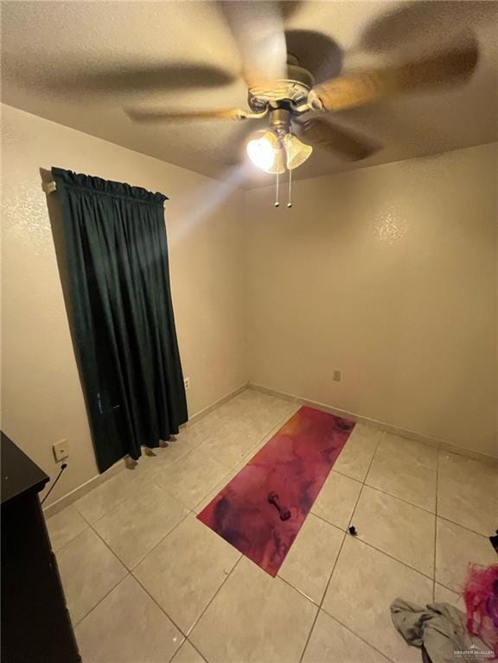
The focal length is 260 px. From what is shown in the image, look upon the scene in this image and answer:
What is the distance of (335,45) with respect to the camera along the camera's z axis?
908mm

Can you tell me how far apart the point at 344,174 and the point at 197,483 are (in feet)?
8.53

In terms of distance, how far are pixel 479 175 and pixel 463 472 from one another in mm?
2017

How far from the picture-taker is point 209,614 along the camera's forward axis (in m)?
1.13

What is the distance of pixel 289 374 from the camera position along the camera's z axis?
9.27 feet

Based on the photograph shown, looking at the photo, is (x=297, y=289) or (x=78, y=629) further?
(x=297, y=289)

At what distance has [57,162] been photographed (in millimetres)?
1443

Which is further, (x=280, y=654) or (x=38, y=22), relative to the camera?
(x=280, y=654)

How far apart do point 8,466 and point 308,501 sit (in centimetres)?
156

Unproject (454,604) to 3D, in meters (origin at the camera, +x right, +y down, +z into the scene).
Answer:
(0.89, 1.19, 1.15)

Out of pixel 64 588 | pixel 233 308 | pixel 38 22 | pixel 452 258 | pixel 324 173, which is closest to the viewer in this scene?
pixel 38 22

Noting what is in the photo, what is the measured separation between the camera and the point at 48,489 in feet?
5.17

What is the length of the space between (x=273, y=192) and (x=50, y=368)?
2.34 meters

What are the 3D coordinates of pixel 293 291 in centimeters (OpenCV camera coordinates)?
(44, -40, 262)

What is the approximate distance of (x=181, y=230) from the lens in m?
2.16

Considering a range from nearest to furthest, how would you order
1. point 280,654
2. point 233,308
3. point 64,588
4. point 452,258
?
point 280,654 < point 64,588 < point 452,258 < point 233,308

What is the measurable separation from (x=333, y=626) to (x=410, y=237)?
2287 mm

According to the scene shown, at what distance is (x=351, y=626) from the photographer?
3.59ft

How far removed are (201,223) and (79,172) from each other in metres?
0.96

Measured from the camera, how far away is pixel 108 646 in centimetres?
104

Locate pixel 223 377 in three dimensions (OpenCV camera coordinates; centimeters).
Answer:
(-27, 49, 280)

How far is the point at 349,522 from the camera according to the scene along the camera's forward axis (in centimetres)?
153
